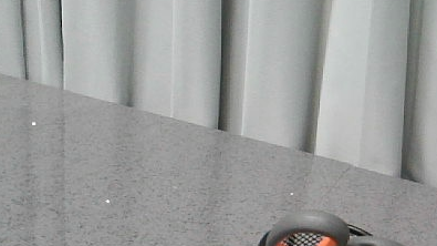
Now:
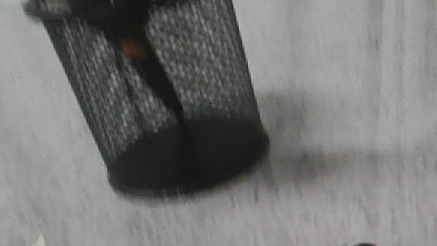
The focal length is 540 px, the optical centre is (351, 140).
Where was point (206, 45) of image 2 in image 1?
out of view
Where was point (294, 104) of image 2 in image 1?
out of view
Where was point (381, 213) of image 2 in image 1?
out of view
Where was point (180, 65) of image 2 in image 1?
out of view
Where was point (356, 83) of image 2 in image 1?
out of view
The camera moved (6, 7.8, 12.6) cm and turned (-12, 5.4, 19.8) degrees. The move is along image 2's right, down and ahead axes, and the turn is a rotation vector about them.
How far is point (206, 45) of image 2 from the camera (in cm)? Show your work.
Match in image 1: out of view, so can't triangulate
Depth by eye ≈ 24.5 cm
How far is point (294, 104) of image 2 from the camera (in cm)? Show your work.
Match in image 1: out of view, so can't triangulate
Depth by eye ≈ 32.8 cm
